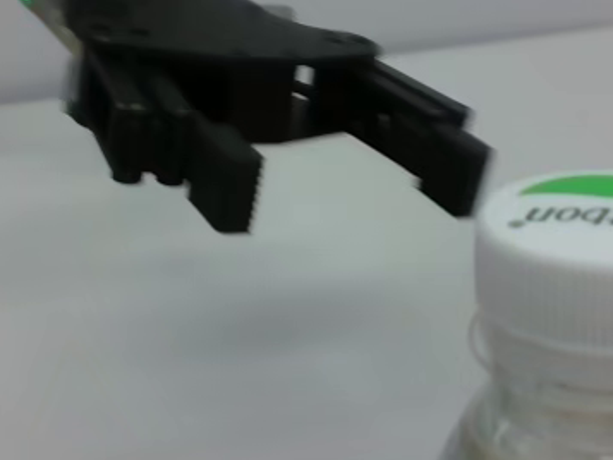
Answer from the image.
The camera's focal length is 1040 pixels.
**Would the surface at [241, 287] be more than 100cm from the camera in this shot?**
No.

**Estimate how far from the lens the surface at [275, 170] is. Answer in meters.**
Estimated at 0.670m.

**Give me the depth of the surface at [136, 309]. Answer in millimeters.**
Its depth is about 540mm.

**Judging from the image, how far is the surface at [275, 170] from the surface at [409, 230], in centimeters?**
Just about 11.5cm.

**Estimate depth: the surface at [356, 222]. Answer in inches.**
Its depth is about 23.9in.

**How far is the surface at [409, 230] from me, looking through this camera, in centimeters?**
About 59.5cm.

